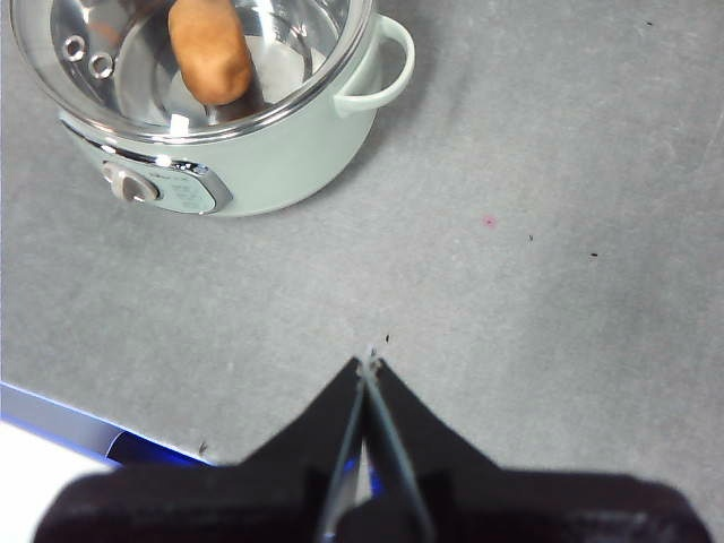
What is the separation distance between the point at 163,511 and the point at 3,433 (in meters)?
0.443

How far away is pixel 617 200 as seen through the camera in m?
0.441

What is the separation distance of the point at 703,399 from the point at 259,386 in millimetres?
344

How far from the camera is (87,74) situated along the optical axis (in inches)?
13.80

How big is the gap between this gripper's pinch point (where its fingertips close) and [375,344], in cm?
27.9

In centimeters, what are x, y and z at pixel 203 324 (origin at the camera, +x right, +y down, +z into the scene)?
(-13.7, 4.4, 41.6)

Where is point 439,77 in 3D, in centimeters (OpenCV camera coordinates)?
(6.4, -18.0, 47.8)

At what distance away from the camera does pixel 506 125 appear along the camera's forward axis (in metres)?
0.463

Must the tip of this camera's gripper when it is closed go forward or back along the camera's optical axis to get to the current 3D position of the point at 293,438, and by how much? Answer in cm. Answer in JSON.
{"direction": "back", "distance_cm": 4.6}

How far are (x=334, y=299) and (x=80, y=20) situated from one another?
27.2 centimetres

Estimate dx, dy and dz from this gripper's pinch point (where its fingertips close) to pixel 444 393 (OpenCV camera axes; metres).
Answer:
(0.057, 0.071, 0.266)

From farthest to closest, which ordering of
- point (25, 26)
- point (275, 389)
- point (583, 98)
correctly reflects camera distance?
point (583, 98) → point (275, 389) → point (25, 26)

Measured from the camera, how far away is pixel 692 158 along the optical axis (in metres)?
0.450

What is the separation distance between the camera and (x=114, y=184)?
0.350m

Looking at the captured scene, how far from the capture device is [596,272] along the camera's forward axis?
42.4 centimetres

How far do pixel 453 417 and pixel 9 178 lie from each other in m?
0.435

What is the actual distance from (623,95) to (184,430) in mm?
475

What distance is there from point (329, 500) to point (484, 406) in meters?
0.341

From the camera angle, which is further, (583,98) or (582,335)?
(583,98)

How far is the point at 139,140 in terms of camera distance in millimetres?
311

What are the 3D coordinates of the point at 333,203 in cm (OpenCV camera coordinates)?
(-3.3, -5.8, 44.4)

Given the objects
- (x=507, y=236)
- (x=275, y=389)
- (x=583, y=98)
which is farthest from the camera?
(x=583, y=98)

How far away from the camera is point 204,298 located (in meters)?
0.422

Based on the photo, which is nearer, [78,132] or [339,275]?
[78,132]

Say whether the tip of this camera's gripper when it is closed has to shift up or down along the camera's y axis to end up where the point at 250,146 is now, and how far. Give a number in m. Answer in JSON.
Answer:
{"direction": "up", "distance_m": 0.105}

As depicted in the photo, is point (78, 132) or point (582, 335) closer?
point (78, 132)

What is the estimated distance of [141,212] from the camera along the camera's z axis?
444 millimetres
